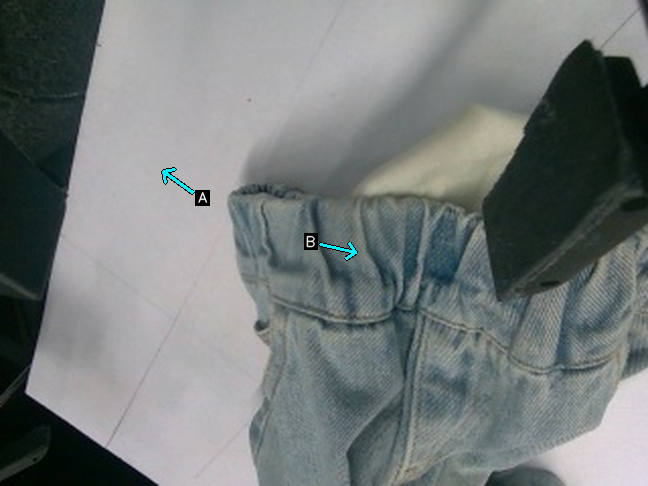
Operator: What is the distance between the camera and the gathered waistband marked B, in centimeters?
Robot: 15.8
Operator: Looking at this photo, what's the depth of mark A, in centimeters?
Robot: 25.8
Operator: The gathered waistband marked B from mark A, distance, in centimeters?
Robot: 15.3
